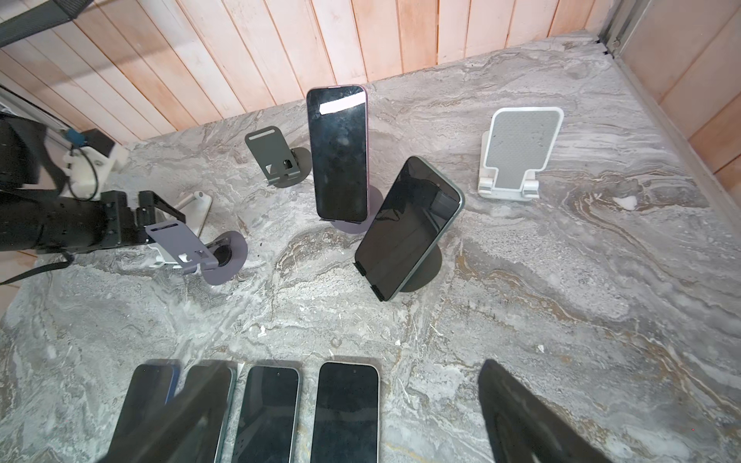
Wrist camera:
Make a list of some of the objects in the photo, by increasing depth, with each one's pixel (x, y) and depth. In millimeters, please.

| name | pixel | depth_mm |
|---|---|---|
| black smartphone | [421, 204] | 250 |
| black smartphone | [346, 428] | 267 |
| black smartphone | [266, 430] | 287 |
| black smartphone | [337, 115] | 288 |
| white phone stand | [518, 143] | 291 |
| dark green phone stand | [431, 265] | 323 |
| black smartphone | [151, 386] | 343 |
| purple phone stand | [376, 199] | 388 |
| dark green phone stand | [283, 166] | 417 |

